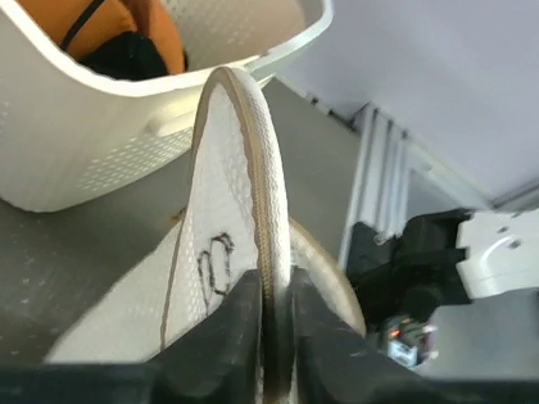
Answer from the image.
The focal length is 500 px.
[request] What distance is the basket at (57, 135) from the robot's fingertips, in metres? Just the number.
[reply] 0.207
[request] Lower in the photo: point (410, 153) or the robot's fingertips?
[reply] the robot's fingertips
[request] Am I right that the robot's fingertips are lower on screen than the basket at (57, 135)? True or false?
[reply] true
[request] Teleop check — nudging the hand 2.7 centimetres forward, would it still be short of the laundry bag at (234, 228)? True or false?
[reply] false
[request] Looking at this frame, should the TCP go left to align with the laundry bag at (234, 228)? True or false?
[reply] true
